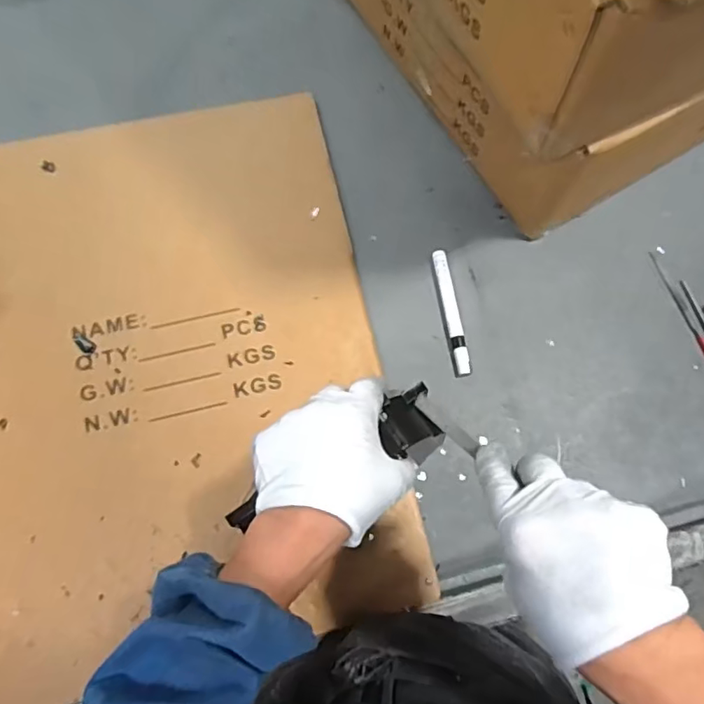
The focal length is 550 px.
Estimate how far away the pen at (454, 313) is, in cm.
60.7
